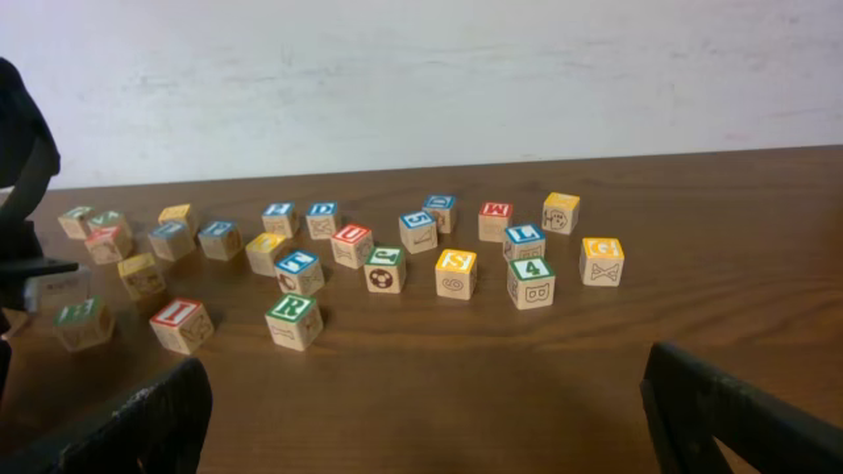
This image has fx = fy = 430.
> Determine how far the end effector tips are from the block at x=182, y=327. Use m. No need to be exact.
0.30 meters
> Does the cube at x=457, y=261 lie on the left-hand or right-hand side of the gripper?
right
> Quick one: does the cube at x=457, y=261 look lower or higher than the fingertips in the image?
higher
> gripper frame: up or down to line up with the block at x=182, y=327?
down
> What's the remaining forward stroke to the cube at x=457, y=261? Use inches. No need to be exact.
10 inches
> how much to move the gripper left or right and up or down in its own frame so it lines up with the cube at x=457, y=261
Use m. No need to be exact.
right 0.03 meters and down 0.10 meters
